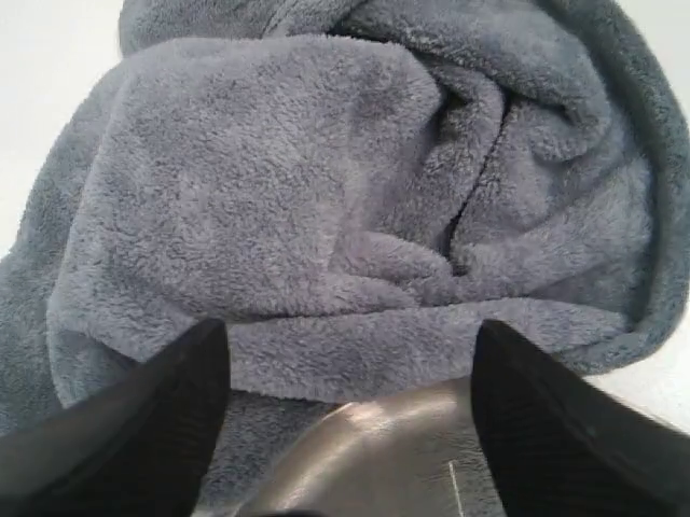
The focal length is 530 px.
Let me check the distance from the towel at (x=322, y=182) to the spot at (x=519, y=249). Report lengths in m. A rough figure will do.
0.09 metres
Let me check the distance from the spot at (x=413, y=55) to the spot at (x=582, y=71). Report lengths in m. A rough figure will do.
0.07 metres
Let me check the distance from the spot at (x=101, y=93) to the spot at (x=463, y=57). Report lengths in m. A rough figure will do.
0.18 metres
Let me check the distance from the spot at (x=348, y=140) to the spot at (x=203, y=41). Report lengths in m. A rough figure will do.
0.09 metres
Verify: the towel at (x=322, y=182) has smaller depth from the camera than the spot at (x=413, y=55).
yes
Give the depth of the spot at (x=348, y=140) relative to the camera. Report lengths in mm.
216 millimetres
